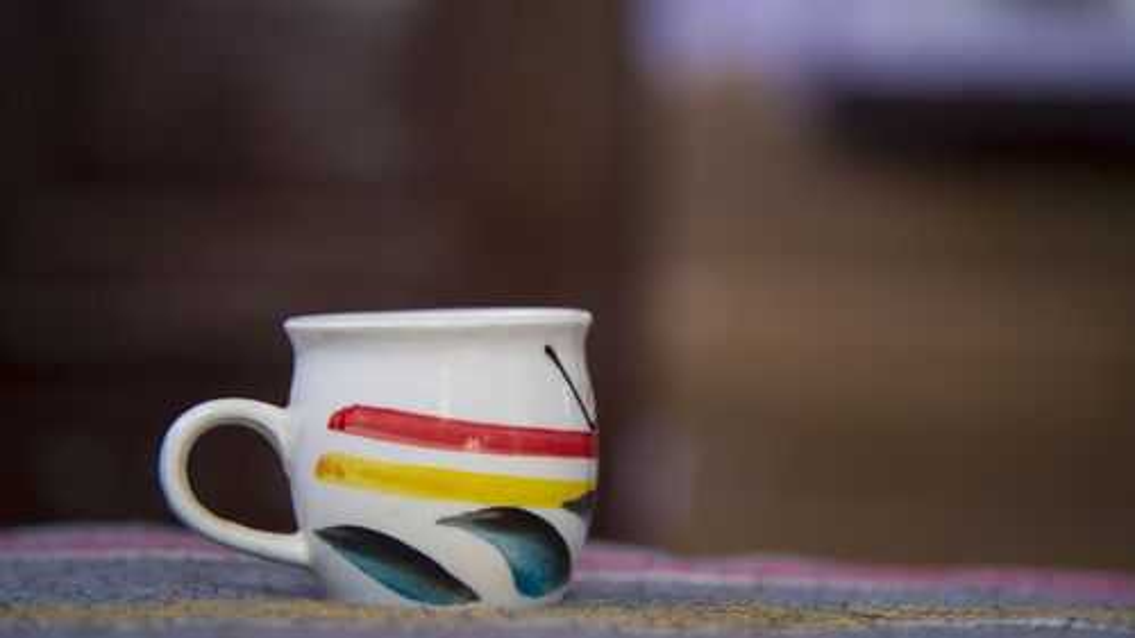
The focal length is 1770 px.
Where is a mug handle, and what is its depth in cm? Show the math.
Position in the image: (194, 507)
Edge pixels: (198, 405), (262, 557)
Span in pixels = √((262 - 198)² + (557 - 405)²) = 165 px
Real span ≈ 4.4 cm
Distance from the camera = focal length · real span / span in pixels = 1770 · 4.4 / 165 = 47.2 cm
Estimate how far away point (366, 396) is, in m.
0.460
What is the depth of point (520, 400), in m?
0.463
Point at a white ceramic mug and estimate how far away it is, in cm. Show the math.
Position in the image: (423, 455)
Edge pixels: (160, 473), (595, 441)
Span in pixels = √((595 - 160)² + (473 - 441)²) = 436 px
Real span ≈ 11.4 cm
Distance from the camera = focal length · real span / span in pixels = 1770 · 11.4 / 436 = 46.3 cm
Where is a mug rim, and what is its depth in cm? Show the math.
Position in the image: (441, 319)
Edge pixels: (284, 323), (589, 314)
Span in pixels = √((589 - 284)² + (323 - 314)²) = 305 px
Real span ≈ 8.2 cm
Distance from the camera = focal length · real span / span in pixels = 1770 · 8.2 / 305 = 47.6 cm
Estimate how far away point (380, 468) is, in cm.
45.4
